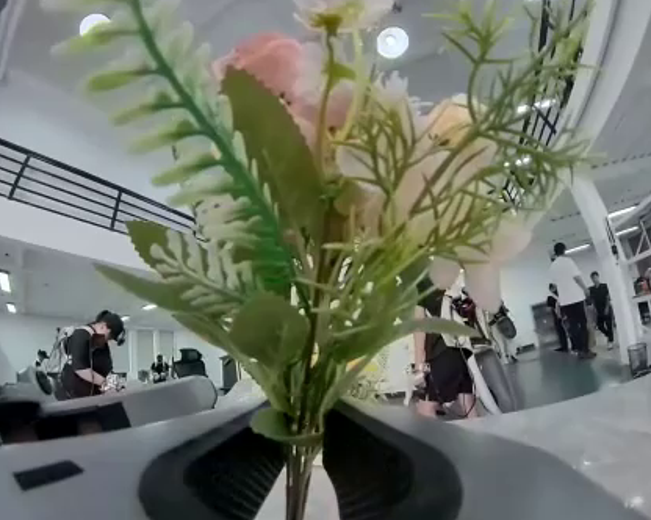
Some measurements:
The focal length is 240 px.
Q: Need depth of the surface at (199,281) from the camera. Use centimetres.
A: approximately 8 centimetres
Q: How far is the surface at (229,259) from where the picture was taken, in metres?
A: approximately 0.08 metres
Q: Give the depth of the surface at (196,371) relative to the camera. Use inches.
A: approximately 87 inches
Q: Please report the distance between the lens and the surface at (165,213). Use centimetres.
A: approximately 311 centimetres
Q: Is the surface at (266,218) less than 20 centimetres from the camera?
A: yes
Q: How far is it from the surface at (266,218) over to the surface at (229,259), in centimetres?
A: approximately 2 centimetres
